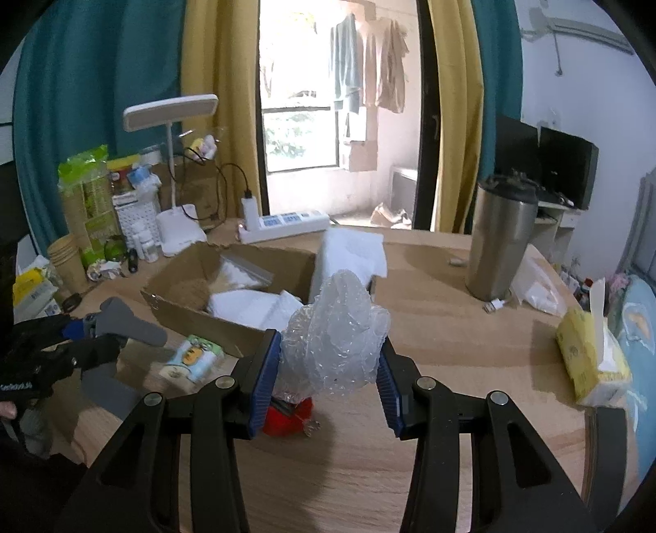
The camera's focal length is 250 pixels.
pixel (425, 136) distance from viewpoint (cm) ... 101.5
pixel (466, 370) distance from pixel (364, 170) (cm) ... 244.3
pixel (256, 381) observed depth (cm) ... 8.0
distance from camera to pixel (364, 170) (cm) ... 239.1
